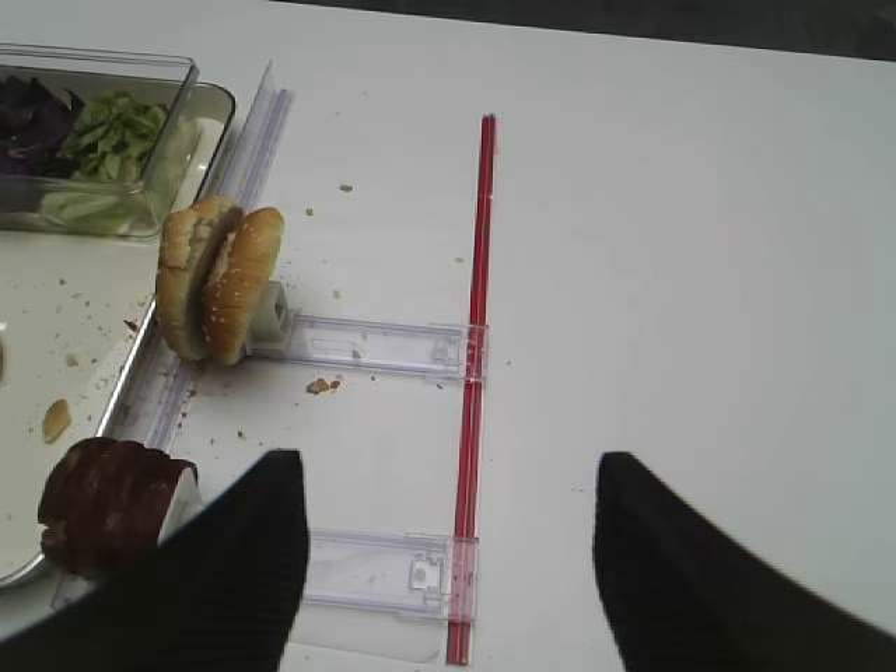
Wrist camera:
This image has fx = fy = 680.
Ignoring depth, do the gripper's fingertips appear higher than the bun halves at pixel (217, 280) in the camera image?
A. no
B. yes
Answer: A
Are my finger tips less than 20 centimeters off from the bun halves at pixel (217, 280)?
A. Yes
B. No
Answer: B
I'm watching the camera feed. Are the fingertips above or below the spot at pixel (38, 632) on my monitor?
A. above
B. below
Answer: A
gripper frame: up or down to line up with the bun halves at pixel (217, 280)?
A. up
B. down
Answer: B
